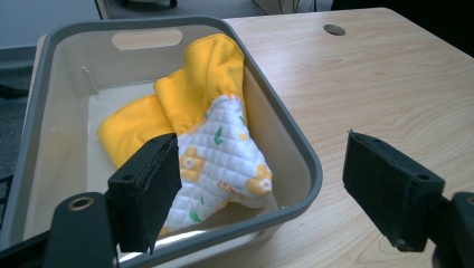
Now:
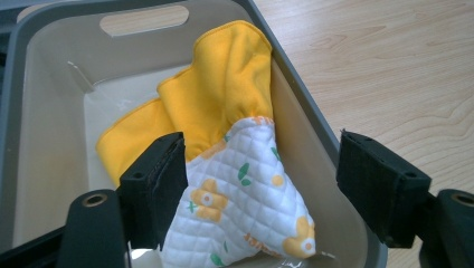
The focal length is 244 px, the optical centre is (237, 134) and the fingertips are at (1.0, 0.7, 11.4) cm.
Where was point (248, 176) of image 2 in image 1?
[221, 137]
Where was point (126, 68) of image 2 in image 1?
[128, 77]
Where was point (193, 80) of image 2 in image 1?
[183, 79]
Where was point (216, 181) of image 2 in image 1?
[197, 148]
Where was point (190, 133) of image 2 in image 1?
[178, 116]
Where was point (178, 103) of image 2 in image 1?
[170, 95]
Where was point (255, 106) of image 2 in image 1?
[228, 87]
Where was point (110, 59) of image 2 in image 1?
[115, 68]
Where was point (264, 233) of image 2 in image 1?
[232, 177]
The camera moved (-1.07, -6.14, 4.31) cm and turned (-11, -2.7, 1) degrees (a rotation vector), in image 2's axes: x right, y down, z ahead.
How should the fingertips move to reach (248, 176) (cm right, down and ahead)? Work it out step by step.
Same point in image 1: (221, 137)
Lens distortion: small
Without the rotation = (221, 137) rotated by (11, 2.7, -1) degrees = (232, 90)
Parallax in y = 90 - 176 = -86 px
Pixels from centre = 90 - 134 = -44 px
Depth = (focal length × move down - pixels from centre × move ahead) / parallax = (244 × (-6.14) - (-44) × 4.31) / (-86) = (-1498.16 - (-189.64)) / (-86) = -1308.52 / (-86) = 15.2 cm
Right of the camera = (x - centre x) × depth / focal length = (248 - 237) × 15.2 / 244 = 0.7 cm
Down from the camera = (y - centre y) × depth / focal length = (176 - 134) × 15.2 / 244 = 2.6 cm
Offset = (right, down, depth) - fingertips = (0.7, 2.6, 15.2) - (1.0, 0.7, 11.4) = (-0.3, 1.9, 3.8) cm
Between the fingers? no
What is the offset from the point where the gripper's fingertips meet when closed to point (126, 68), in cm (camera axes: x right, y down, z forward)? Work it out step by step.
Same point in image 1: (128, 77)
Lens distortion: small
Without the rotation = (128, 77) rotated by (11, 2.7, -1) degrees = (134, 28)
Parallax in y = 28 - 68 = -40 px
Pixels from centre = 28 - 134 = -106 px
Depth = (focal length × move down - pixels from centre × move ahead) / parallax = (244 × (-6.14) - (-106) × 4.31) / (-40) = (-1498.16 - (-456.86)) / (-40) = -1041.3 / (-40) = 26.0 cm
Right of the camera = (x - centre x) × depth / focal length = (126 - 237) × 26.0 / 244 = -11.8 cm
Down from the camera = (y - centre y) × depth / focal length = (68 - 134) × 26.0 / 244 = -7.0 cm
Offset = (right, down, depth) - fingertips = (-11.8, -7.0, 26.0) - (1.0, 0.7, 11.4) = (-12.8, -7.7, 14.6) cm
Between the fingers? no
